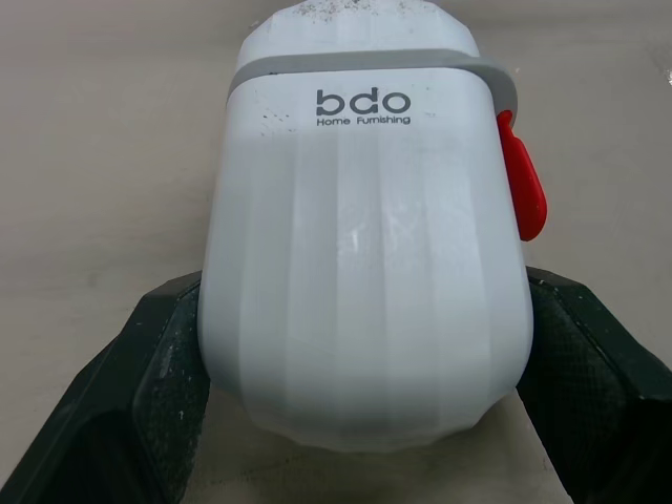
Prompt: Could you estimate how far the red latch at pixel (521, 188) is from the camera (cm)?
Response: 9.3

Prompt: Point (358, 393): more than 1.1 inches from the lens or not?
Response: Yes.

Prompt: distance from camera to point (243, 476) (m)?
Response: 0.081

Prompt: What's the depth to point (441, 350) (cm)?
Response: 6.2

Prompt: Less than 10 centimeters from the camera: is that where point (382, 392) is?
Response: Yes.

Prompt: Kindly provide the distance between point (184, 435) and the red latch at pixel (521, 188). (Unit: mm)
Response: 85

